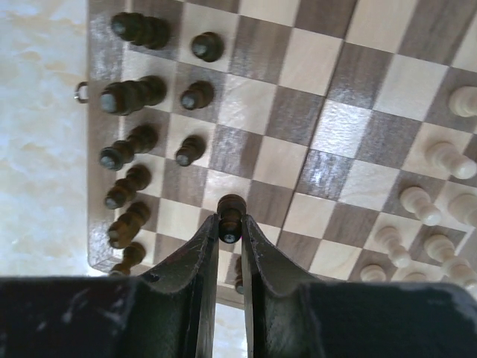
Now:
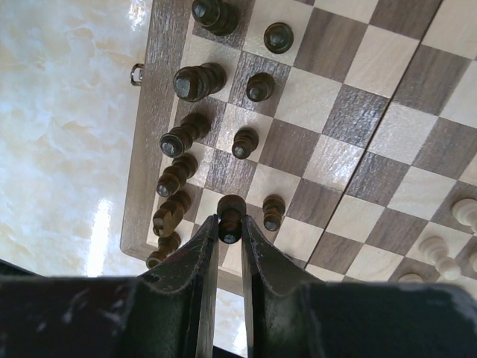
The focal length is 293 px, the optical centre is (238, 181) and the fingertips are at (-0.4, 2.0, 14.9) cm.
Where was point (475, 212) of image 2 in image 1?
[419, 200]
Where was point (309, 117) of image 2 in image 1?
[250, 120]
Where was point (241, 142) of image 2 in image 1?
[183, 150]
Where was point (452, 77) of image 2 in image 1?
[379, 71]
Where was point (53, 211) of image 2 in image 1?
[22, 233]
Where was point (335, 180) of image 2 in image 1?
[284, 179]
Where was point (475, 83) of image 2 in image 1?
[400, 76]
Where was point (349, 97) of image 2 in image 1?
[285, 97]
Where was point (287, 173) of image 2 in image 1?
[237, 176]
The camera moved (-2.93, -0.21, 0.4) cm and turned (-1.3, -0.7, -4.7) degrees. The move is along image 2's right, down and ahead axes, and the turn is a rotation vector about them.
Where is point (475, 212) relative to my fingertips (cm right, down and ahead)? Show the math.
In image 1: (419, 200)
Lens distortion: small
With the camera's turn undone = (419, 200) rotated by (1.3, 0.7, 4.7) degrees = (422, 208)
Parallax in x = 422 − 475 = -53 px
Pixels from centre = 422 − 238 = 184 px
Depth = (focal length × move right − pixels from centre × move ahead) / parallax = (293 × (-2.93) − 184 × 0.4) / (-53) = (-858.49 − 73.6) / (-53) = -932.09 / (-53) = 17.6 cm
Right of the camera ≈ 14.5 cm
Down from the camera ≈ 1.9 cm
Offset = (right, down, depth) − fingertips = (14.5, 1.9, 17.6) − (-0.4, 2.0, 14.9) = (14.9, -0.1, 2.7) cm
If I closed now, would that point be between the fingertips? no
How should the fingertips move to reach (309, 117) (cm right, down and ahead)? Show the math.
In image 1: (250, 120)
Lens distortion: small
With the camera's turn undone = (250, 120) rotated by (1.3, 0.7, 4.7) degrees = (259, 114)
Parallax in x = 259 − 309 = -50 px
Pixels from centre = 259 − 238 = 21 px
Depth = (focal length × move right − pixels from centre × move ahead) / parallax = (293 × (-2.93) − 21 × 0.4) / (-50) = (-858.49 − 8.4) / (-50) = -866.89 / (-50) = 17.3 cm
Right of the camera = (x − centre x) × depth / focal length = (309 − 238) × 17.3 / 293 = 4.2 cm
Down from the camera = (y − centre y) × depth / focal length = (117 − 181) × 17.3 / 293 = -3.8 cm
Offset = (right, down, depth) − fingertips = (4.2, -3.8, 17.3) − (-0.4, 2.0, 14.9) = (4.6, -5.8, 2.4) cm
If I closed now, would that point be between the fingertips? no
